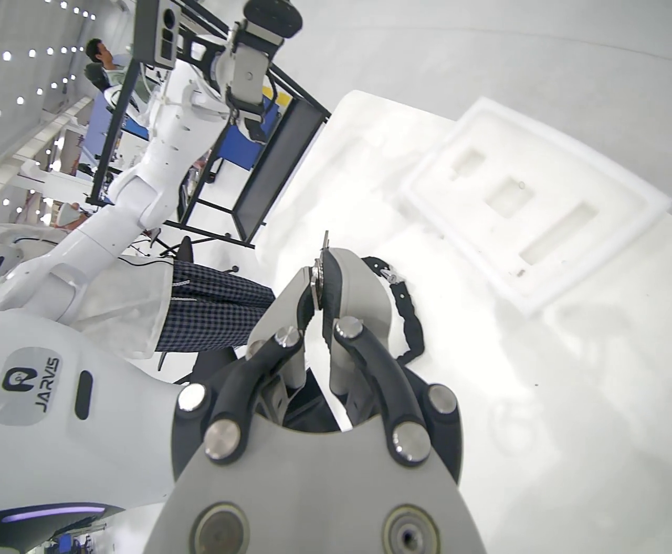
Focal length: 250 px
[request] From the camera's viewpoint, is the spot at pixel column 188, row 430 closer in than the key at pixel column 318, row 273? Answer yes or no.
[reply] yes
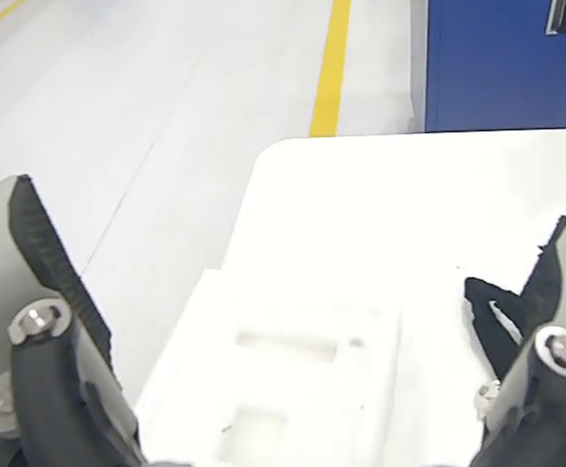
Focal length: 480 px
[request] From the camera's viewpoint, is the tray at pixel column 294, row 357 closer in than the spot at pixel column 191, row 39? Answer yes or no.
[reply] yes
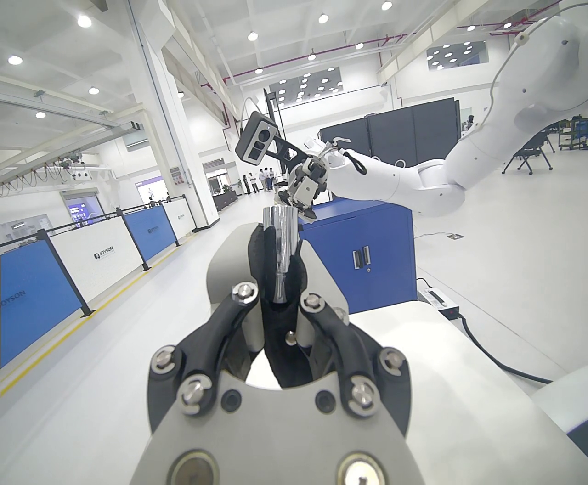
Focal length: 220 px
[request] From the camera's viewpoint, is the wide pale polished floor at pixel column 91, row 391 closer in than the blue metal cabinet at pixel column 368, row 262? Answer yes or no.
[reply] no
